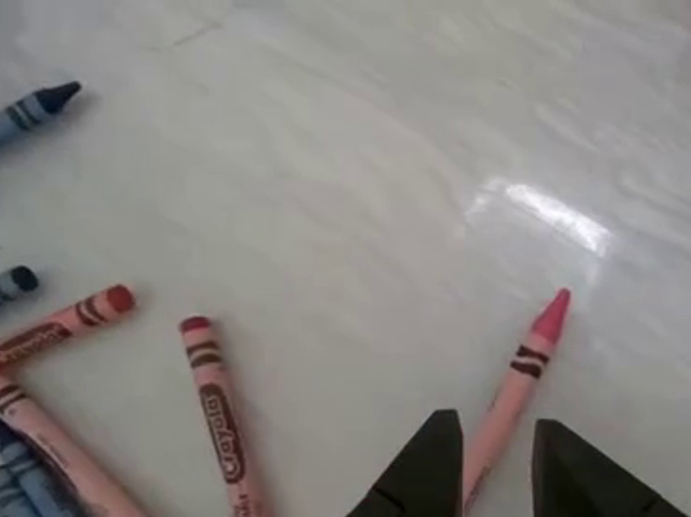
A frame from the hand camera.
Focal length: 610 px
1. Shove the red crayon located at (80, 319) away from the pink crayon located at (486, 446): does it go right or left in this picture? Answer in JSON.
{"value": "left"}
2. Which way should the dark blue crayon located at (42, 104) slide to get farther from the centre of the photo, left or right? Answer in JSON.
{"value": "left"}
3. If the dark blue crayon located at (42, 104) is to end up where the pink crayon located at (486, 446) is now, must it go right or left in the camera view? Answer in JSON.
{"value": "right"}
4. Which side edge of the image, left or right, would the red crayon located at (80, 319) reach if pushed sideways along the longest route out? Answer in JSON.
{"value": "right"}
